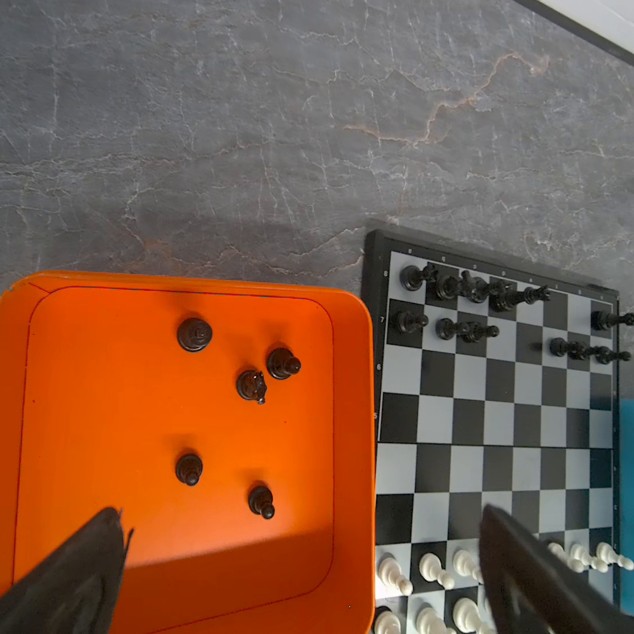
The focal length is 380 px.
Do we move right or left to line up with the board near (x=495, y=416)?
Right.
left/right distance from the fingertips to the black pawn near (x=259, y=501)
2.6 cm to the left.
Along the approach vector, what's the offset from the TCP to the board near (x=495, y=416)?
17.4 cm.
If I'm looking through this camera, how far away is the orange tray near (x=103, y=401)?
21.9 cm.
Would you say the orange tray is left or right of the gripper?
Left.
Is the black pawn near (x=259, y=501) still farther away than 4 cm along the line the tool tip is pointing?
Yes.
